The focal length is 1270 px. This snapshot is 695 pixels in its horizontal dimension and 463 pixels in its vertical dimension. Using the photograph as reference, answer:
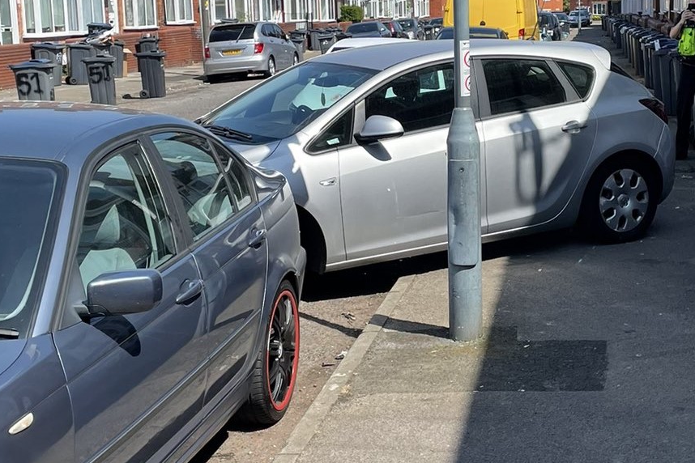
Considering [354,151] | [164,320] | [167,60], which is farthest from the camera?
[167,60]

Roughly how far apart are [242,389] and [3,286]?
5.93 ft

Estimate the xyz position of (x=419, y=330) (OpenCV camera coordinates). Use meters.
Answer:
(0.42, 0.58, 7.48)

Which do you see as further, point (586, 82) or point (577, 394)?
point (586, 82)

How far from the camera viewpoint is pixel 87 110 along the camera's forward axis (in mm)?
5179

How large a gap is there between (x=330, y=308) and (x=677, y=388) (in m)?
3.20

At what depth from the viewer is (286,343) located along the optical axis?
246 inches

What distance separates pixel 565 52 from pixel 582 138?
771mm

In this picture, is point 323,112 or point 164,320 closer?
point 164,320

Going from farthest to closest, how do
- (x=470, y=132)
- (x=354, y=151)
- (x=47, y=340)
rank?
1. (x=354, y=151)
2. (x=470, y=132)
3. (x=47, y=340)

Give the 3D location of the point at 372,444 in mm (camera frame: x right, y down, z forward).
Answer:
(108, 946, 5615)

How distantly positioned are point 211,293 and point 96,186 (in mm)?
745

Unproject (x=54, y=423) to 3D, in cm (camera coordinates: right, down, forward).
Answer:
(-83, 55, 369)

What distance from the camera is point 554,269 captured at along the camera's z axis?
29.1ft

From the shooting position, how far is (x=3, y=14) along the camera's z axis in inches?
1502

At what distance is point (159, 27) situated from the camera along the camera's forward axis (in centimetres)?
4961

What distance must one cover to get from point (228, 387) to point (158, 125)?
1.11 metres

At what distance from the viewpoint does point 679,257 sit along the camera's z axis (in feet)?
29.7

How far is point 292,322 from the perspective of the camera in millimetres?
6317

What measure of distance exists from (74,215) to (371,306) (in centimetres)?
465

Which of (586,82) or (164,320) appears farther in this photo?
(586,82)

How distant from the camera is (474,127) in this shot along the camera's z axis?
281 inches

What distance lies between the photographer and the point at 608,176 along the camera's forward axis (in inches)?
379
